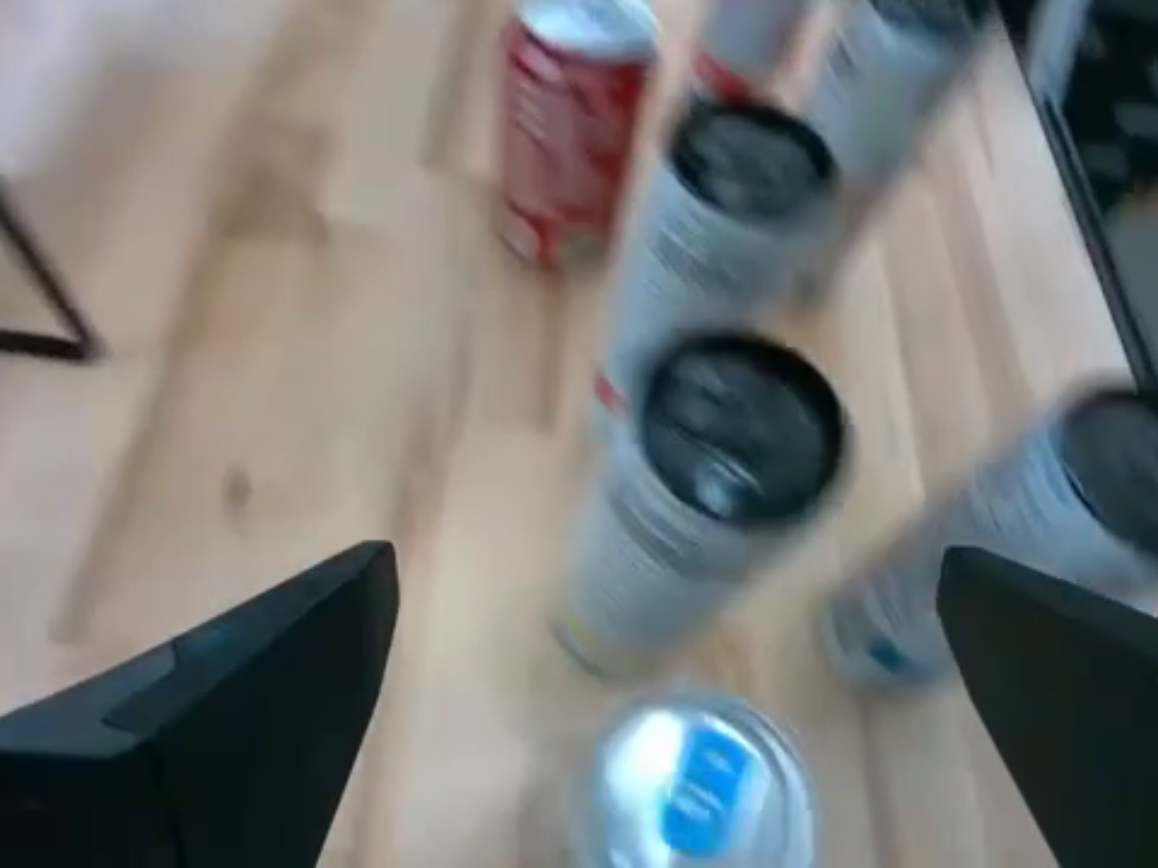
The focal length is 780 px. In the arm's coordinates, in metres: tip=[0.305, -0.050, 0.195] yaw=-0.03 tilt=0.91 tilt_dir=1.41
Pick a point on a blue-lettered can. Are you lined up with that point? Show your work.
Blue-lettered can: pixel (693, 792)
Spot straight below the gripper: (538, 786)
Offset right in the picture ≈ 0.022 m
Offset up in the picture ≈ -0.018 m
Picture right, in the arm's axes = (cos(yaw), sin(yaw)) = (cos(-0.03), sin(-0.03)) = (1.000, -0.030)
Picture up, in the arm's axes = (-sin(yaw), cos(yaw)) = (0.030, 1.000)
Move = offset right × picture right + offset up × picture up = 0.022 × (1.000, -0.030) + (-0.018) × (0.030, 1.000) = (0.021, -0.019) m
New position = tip + move = (0.305, -0.050) + (0.021, -0.019) = (0.326, -0.069) m
Length of the move = √(0.021² + (-0.019)²) = 0.028 m
Lined up (within 0.02 m)? 0.028 ≥ 0.02, so no
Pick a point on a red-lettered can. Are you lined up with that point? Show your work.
Red-lettered can: pixel (580, 44)
Spot straight below the gripper: (538, 786)
Offset right in the picture ≈ -0.006 m (measured parallel to the ground, though from here the point appears right of the landing spot)
Offset up in the picture ≈ 0.246 m
Picture right, in the arm's axes = (cos(yaw), sin(yaw)) = (cos(-0.03), sin(-0.03)) = (1.000, -0.030)
Picture up, in the arm's axes = (-sin(yaw), cos(yaw)) = (0.030, 1.000)
Move = offset right × picture right + offset up × picture up = -0.006 × (1.000, -0.030) + 0.246 × (0.030, 1.000) = (0.001, 0.246) m
New position = tip + move = (0.305, -0.050) + (0.001, 0.246) = (0.306, 0.196) m
Length of the move = √(0.001² + 0.246²) = 0.246 m
Lined up (within 0.02 m)? 0.246 ≥ 0.02, so no
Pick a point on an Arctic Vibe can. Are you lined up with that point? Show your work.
Arctic Vibe can: pixel (729, 449)
Spot straight below the gripper: (538, 786)
Offset right in the picture ≈ 0.028 m
Offset up in the picture ≈ 0.052 m
Picture right, in the arm's axes = (cos(yaw), sin(yaw)) = (cos(-0.03), sin(-0.03)) = (1.000, -0.030)
Picture up, in the arm's axes = (-sin(yaw), cos(yaw)) = (0.030, 1.000)
Move = offset right × picture right + offset up × picture up = 0.028 × (1.000, -0.030) + 0.052 × (0.030, 1.000) = (0.030, 0.051) m
New position = tip + move = (0.305, -0.050) + (0.030, 0.051) = (0.335, 0.001) m
Length of the move = √(0.030² + 0.051²) = 0.059 m
Lined up (within 0.02 m)? 0.059 ≥ 0.02, so no
